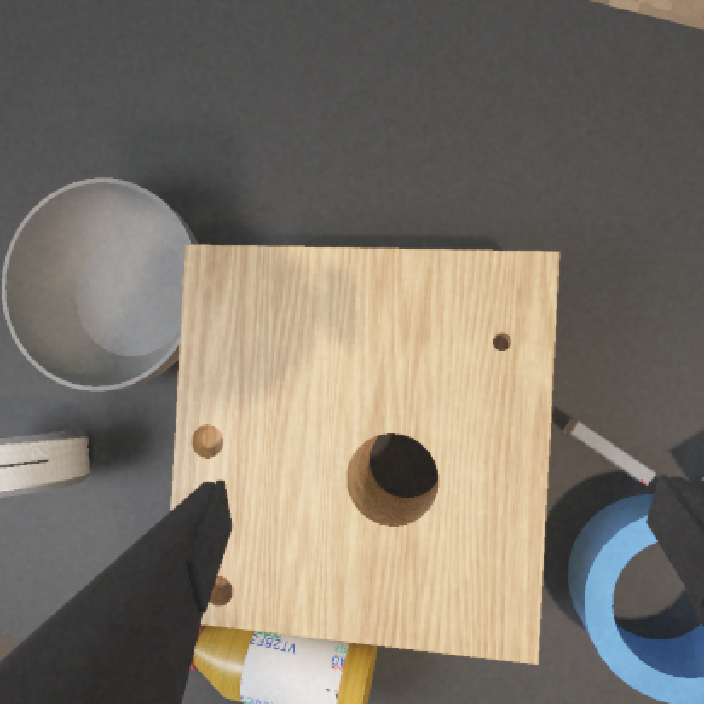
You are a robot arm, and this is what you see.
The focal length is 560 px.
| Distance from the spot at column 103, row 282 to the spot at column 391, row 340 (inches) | 9 inches |
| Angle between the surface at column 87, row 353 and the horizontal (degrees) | 40° |
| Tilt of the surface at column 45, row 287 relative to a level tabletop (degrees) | 52° |
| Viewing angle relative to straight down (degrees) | 11° |
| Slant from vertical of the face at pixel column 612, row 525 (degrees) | 1° |
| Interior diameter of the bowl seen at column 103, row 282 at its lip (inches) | 5 inches |
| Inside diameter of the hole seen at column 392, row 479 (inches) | 2 inches |
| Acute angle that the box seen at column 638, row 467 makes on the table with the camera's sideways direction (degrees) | 35° |
